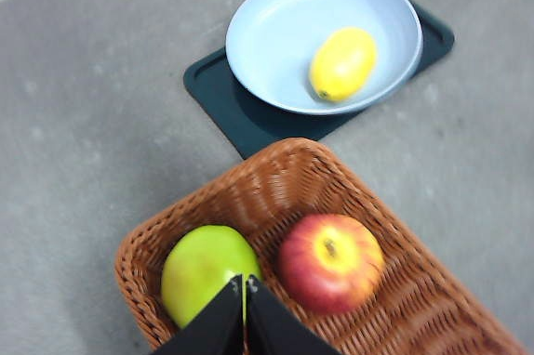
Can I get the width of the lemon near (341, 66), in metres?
about 0.074 metres
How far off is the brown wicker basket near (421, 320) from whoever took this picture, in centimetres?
about 31.2 centimetres
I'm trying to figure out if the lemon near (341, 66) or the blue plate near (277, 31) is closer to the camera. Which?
the lemon
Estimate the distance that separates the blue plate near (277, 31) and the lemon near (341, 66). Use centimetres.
about 12.5 centimetres
